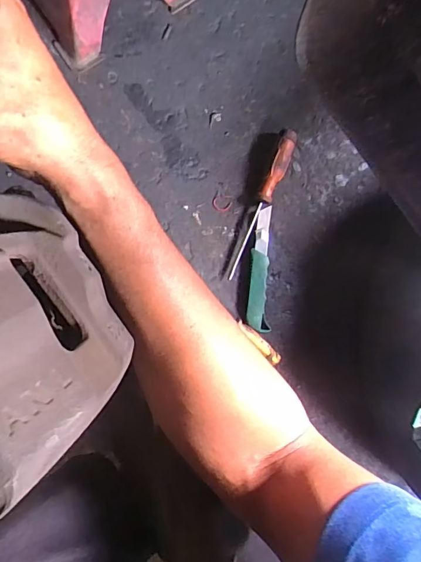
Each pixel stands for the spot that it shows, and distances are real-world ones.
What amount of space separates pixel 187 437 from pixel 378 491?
0.403ft

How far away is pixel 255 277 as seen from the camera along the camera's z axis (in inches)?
24.05

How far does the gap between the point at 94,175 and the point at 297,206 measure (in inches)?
17.83

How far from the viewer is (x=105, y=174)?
223 millimetres

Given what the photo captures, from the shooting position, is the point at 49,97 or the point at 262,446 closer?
the point at 49,97

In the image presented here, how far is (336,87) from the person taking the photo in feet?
1.05

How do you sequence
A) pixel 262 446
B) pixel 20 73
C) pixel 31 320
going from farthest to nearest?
pixel 262 446 → pixel 20 73 → pixel 31 320

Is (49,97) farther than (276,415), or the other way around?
(276,415)

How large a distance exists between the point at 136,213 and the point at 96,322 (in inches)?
2.62

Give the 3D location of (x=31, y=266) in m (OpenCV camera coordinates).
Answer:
(-0.086, -0.007, 0.202)

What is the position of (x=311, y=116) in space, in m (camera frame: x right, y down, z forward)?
(0.146, -0.239, 0.610)

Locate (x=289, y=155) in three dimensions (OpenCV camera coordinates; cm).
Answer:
(11.0, -17.6, 58.8)

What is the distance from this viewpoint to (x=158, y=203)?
60.0 centimetres

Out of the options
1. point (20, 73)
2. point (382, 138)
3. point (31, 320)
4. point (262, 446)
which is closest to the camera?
point (31, 320)

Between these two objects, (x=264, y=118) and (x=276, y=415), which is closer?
(x=276, y=415)

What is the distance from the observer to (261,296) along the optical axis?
613mm

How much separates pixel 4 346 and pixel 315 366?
0.58 metres

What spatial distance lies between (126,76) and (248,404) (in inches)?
19.54

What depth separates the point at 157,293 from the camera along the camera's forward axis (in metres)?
0.25

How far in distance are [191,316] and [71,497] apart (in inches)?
11.12

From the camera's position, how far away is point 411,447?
0.51 m

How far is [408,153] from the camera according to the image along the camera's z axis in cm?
32.1

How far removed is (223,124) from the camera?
60.5 centimetres
